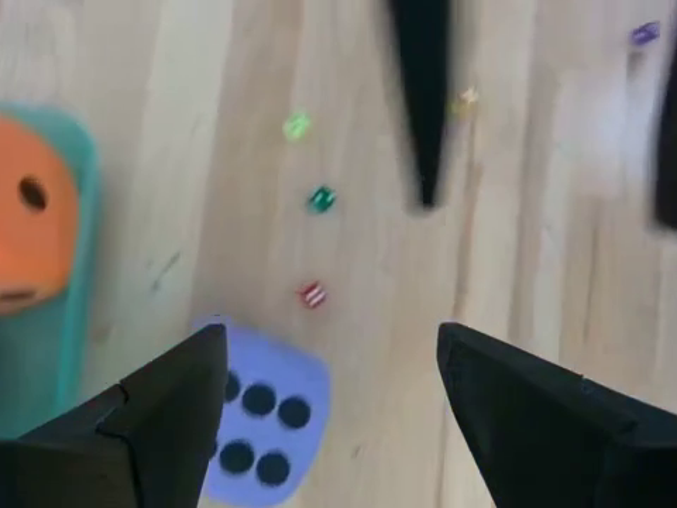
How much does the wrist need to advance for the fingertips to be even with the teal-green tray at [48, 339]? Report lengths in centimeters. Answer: 14.4 centimeters
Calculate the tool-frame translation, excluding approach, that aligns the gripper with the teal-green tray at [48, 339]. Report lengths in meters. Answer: 0.157 meters to the left, 0.084 meters down
